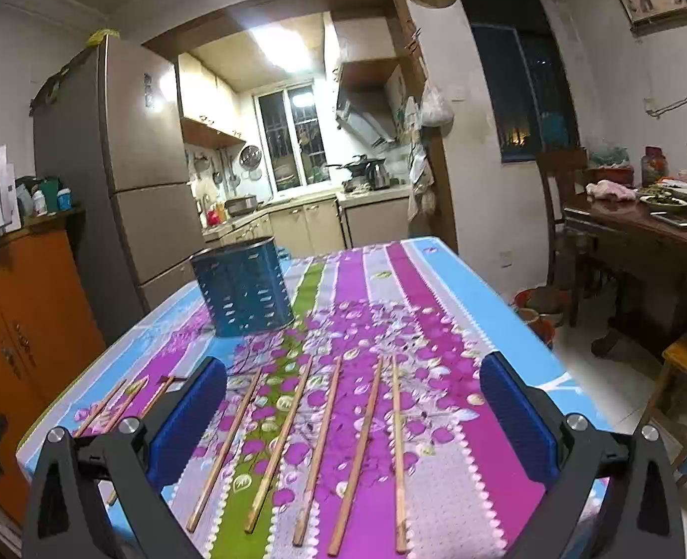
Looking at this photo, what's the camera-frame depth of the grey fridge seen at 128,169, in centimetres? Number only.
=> 88.7
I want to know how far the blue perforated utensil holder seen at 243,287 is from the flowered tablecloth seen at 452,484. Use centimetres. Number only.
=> 38.6
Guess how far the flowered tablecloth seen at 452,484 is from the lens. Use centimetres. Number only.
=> 17.7
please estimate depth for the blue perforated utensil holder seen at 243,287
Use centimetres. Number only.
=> 45.3
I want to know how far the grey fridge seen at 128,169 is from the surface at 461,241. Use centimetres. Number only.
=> 164.7
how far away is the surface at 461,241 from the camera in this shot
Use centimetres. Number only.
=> 160.5
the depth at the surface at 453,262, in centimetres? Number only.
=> 59.8
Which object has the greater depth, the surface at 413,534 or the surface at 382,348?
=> surface at 382,348
